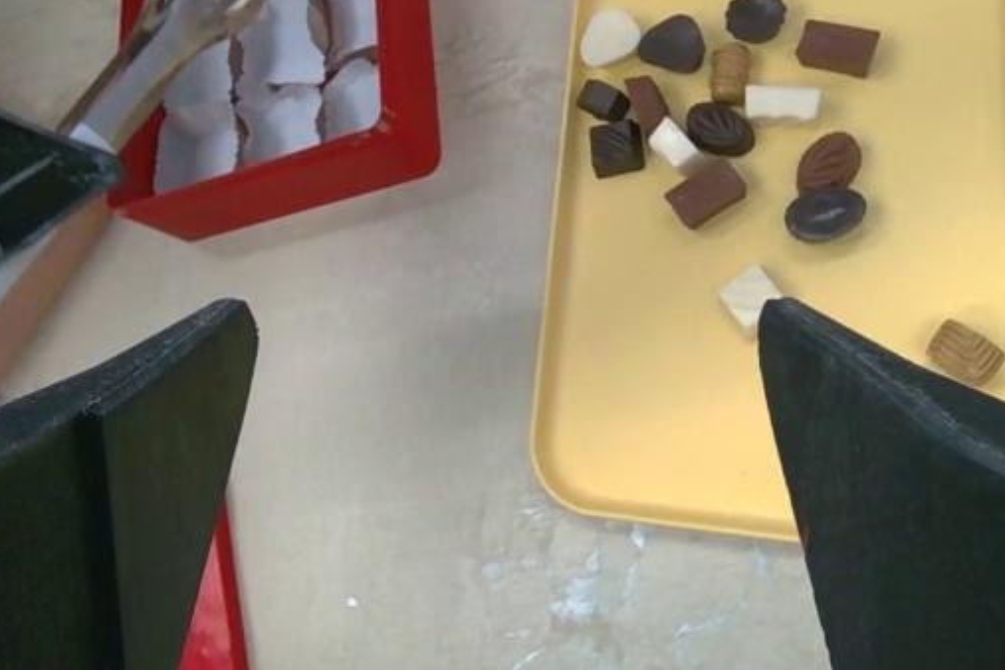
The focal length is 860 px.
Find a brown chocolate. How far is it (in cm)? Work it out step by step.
Position in the image: (839, 46)
Edge pixels: (800, 41), (872, 54)
Span in the image = sqrt((872 - 800)**2 + (54 - 41)**2) = 73 px
Actual span ~ 3.4 cm
Distance from the camera = focal length * actual span / span in the image = 860 * 3.4 / 73 = 40.1 cm
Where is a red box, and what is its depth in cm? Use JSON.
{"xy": [383, 155], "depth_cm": 47.9}
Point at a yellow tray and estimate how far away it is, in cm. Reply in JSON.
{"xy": [653, 427], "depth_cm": 41.6}
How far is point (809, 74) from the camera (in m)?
0.44
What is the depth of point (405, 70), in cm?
48.7
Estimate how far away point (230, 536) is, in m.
0.49
